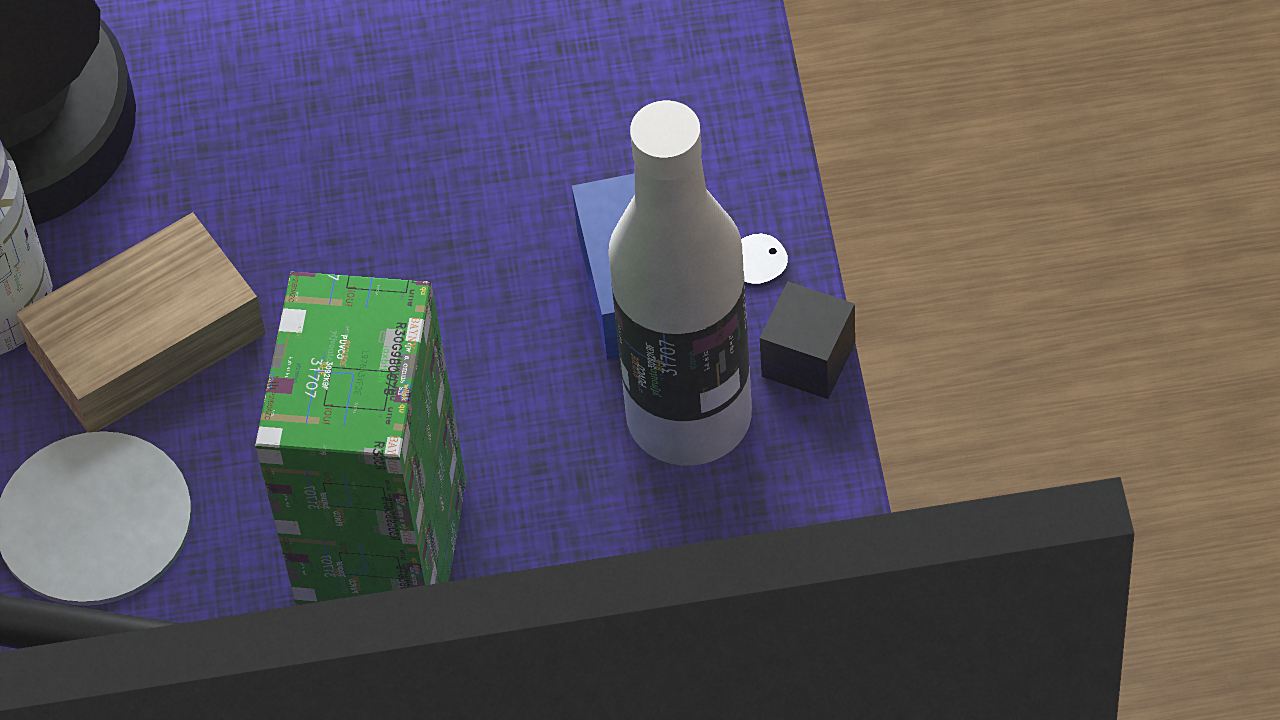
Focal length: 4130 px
How far is the bottle at (679, 299) located from the box at (361, 438) (centimeters)? Round it. Write numbers in words. Answer: Sixteen centimetres.
What's the camera's distance to the box at (361, 438) (centimeters)? Round it. Write numbers in words. Answer: One hundred seventy-seven centimetres.
Does the camera see the point at (251, 715) from a shorter distance than the block at (807, 340)? Answer: Yes.
